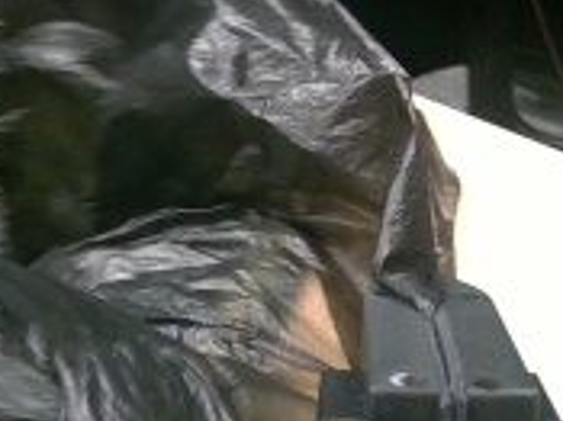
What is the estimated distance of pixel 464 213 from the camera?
45.1cm

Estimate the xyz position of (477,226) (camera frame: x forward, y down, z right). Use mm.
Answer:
(437, 10, 125)

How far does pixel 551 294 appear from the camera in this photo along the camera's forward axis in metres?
0.375

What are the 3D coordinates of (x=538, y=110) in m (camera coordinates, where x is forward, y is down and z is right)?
(1.712, -0.247, 0.640)

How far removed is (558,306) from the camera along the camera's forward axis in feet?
1.197

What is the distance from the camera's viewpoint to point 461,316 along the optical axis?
0.091 m

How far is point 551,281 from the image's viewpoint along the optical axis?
38.3 centimetres

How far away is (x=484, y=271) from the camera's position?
40.1cm

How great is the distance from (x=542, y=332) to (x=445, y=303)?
0.935ft

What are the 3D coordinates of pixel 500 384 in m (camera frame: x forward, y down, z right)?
(0.073, 0.019, 0.024)

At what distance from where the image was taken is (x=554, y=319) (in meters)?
0.358

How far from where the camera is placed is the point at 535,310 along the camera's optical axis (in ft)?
1.203

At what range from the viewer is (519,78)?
168.4cm
